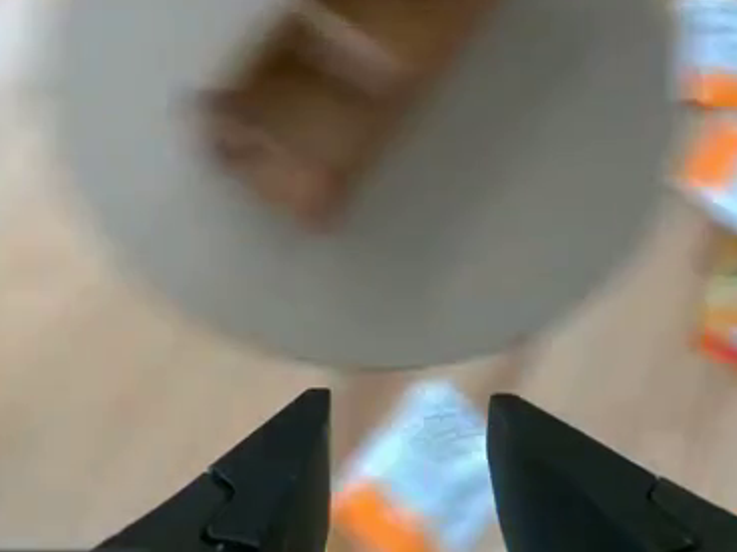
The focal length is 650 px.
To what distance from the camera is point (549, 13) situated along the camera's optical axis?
409 mm

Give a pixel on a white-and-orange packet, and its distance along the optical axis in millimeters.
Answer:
[410, 476], 310 millimeters

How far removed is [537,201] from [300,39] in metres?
0.156

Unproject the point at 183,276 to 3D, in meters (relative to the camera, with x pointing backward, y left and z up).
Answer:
(-0.334, 0.095, 0.000)

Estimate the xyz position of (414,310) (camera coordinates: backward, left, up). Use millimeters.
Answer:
(-339, -24, -18)

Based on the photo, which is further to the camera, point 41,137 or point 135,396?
point 41,137

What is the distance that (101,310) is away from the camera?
32.4cm

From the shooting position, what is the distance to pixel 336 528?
0.983 feet

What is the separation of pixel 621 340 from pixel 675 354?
3.1 cm

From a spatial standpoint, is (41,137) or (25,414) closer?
(25,414)

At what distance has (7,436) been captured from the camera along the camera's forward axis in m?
0.300

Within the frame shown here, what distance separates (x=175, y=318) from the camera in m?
0.326

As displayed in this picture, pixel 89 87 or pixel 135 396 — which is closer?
pixel 135 396

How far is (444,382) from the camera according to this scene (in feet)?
1.077

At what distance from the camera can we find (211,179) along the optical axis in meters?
0.353

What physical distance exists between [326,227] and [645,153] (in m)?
0.193

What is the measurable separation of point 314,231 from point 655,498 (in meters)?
0.289

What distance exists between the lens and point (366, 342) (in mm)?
331
